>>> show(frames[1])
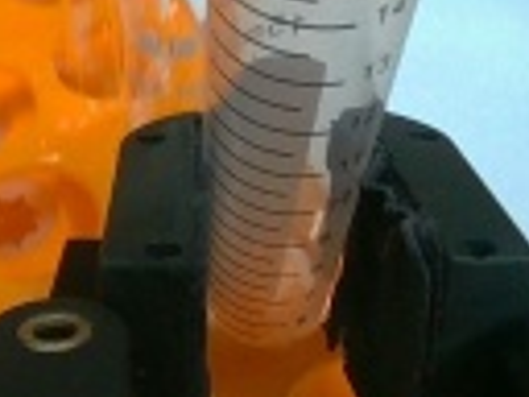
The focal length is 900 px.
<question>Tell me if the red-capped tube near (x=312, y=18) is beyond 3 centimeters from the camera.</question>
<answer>yes</answer>
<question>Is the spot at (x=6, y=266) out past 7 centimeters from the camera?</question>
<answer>yes</answer>
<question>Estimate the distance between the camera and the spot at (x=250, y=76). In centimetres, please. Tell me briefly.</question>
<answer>Its depth is about 6.5 centimeters.</answer>
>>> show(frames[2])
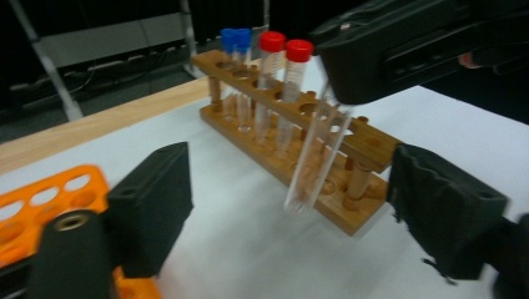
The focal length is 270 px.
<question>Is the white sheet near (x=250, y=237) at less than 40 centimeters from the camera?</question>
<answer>yes</answer>
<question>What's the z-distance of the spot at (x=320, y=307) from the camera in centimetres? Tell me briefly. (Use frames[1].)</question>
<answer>About 9.7 centimeters from the camera.</answer>
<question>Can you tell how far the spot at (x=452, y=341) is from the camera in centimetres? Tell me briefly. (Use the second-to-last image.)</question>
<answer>Close to 7.5 centimeters.</answer>
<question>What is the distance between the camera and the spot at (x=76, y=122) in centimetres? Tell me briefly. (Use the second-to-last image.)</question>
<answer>The camera is 12.8 centimeters from the spot at (x=76, y=122).</answer>
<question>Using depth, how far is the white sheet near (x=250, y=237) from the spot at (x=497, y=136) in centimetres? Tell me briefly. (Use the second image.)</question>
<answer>About 33.9 centimeters, straight-line.</answer>
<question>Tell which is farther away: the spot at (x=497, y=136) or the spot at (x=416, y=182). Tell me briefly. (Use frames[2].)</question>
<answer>I think the spot at (x=497, y=136).</answer>
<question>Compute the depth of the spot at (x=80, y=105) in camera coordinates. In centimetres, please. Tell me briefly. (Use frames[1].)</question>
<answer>The camera is 13.0 centimeters from the spot at (x=80, y=105).</answer>
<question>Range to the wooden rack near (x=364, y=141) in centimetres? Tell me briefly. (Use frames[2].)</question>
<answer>It's 19.6 centimeters away.</answer>
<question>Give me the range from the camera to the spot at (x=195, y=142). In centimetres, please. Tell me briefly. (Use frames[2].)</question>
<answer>I'd say 32.6 centimeters.</answer>
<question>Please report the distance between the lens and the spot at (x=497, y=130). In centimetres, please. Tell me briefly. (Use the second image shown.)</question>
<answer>I'd estimate 35.1 centimeters.</answer>
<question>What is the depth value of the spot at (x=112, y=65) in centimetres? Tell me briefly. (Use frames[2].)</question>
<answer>About 191.6 centimeters from the camera.</answer>
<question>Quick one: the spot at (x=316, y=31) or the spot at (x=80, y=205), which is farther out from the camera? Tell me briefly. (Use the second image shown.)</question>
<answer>The spot at (x=80, y=205) is the more distant one.</answer>
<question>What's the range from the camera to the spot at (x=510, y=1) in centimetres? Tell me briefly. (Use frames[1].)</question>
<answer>Roughly 21.9 centimeters.</answer>
